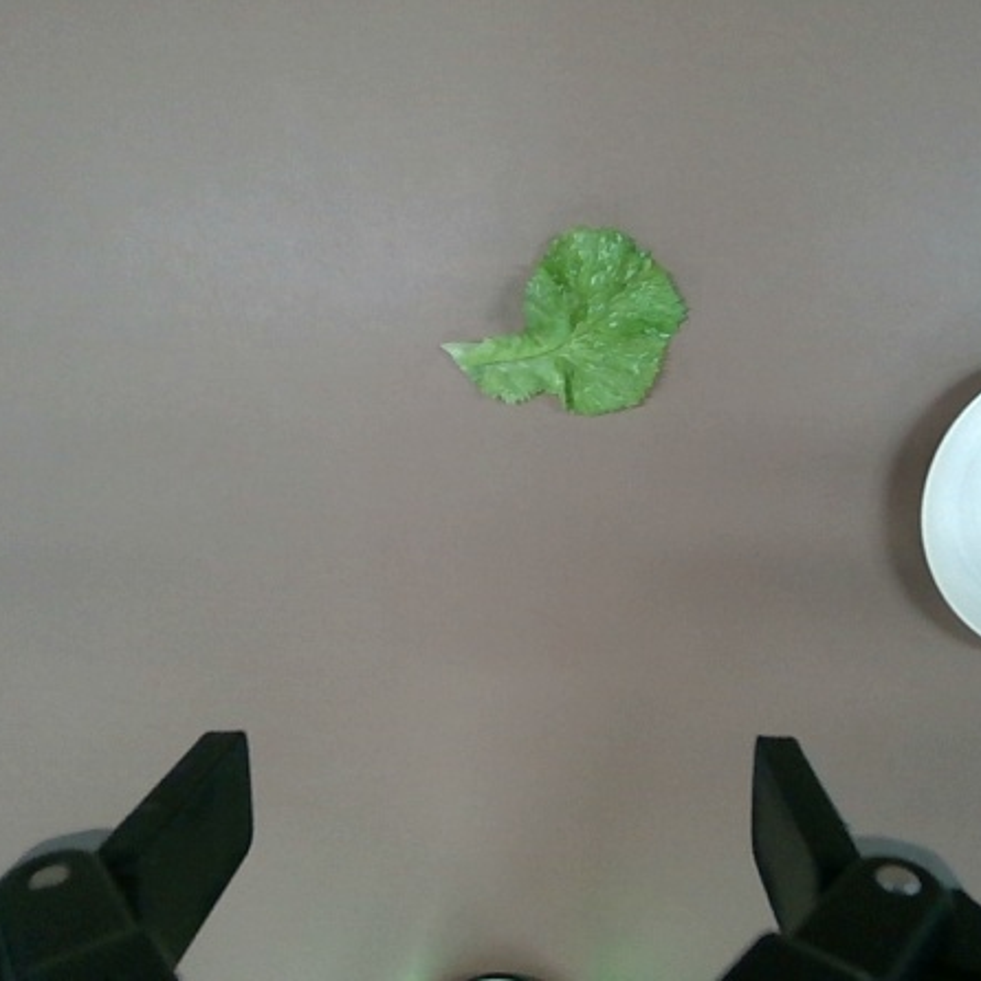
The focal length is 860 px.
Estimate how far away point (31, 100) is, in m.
0.608
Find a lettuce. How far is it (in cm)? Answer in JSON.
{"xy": [603, 311], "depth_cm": 60.2}
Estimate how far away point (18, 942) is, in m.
0.091
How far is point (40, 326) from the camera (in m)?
0.632
